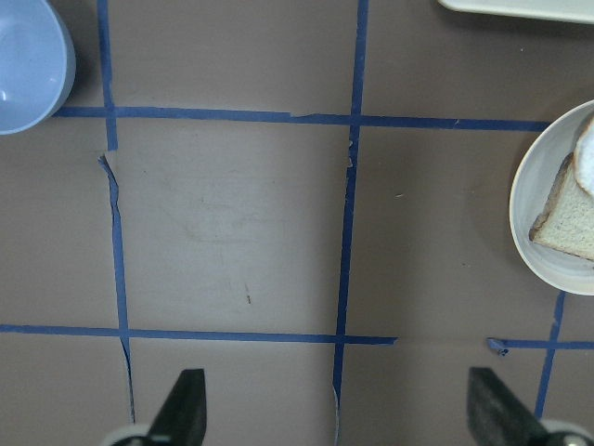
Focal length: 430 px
From where this photo was taken, how far away is the spot at x=485, y=392? [inches]
It's roughly 5.2 inches from the lens.
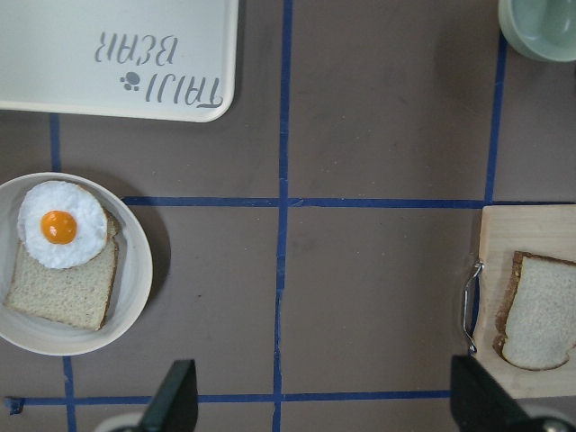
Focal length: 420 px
From where this photo was taken, how far away is the spot at x=544, y=50? [inches]
It's roughly 16.9 inches from the lens.
